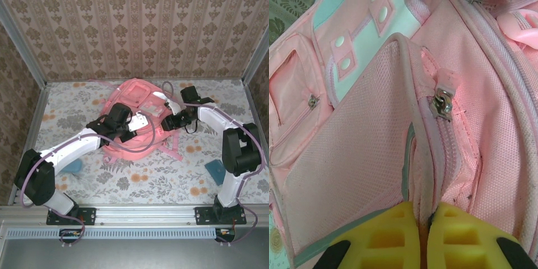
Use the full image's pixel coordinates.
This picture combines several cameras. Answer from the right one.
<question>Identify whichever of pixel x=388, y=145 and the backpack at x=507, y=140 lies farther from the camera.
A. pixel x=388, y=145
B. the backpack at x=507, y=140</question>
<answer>A</answer>
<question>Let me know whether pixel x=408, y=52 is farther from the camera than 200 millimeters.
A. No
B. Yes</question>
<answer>A</answer>
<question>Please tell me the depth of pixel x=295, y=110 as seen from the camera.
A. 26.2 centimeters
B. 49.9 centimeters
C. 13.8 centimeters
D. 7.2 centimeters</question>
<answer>A</answer>
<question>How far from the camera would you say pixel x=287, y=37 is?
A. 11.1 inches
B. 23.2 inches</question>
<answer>A</answer>
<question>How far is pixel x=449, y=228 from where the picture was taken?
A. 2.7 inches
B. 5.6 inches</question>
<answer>A</answer>
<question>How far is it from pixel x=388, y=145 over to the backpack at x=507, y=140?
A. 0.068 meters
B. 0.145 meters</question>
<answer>A</answer>
